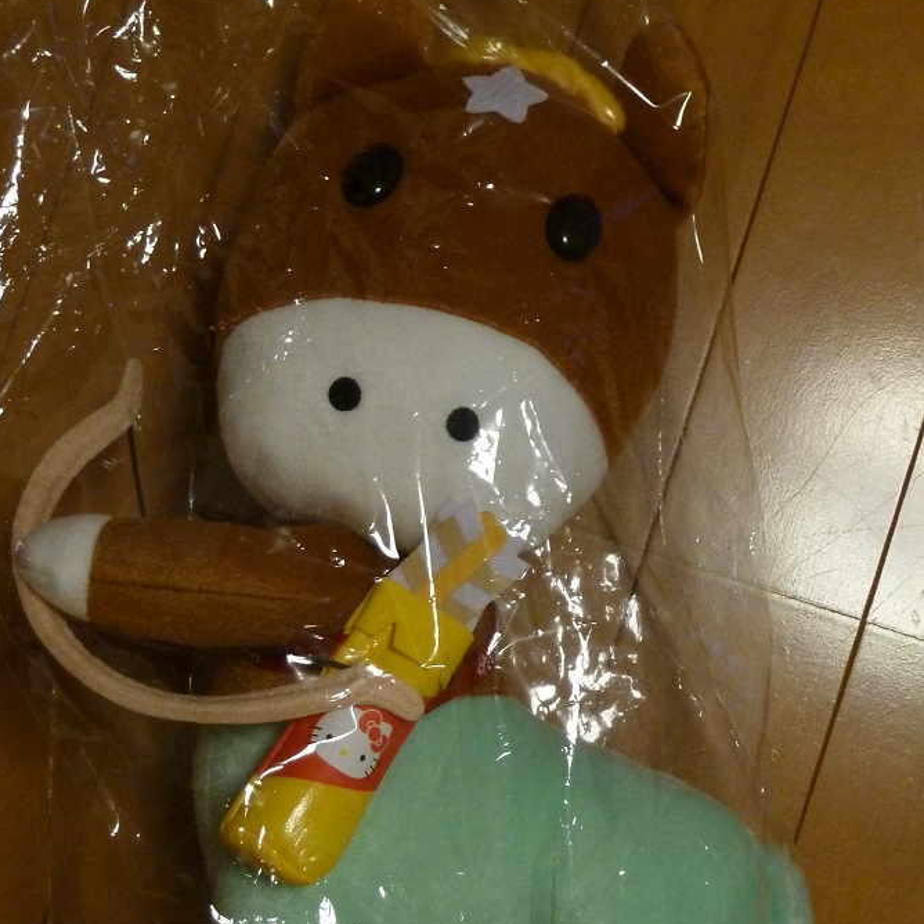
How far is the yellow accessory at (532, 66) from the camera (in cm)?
59.7
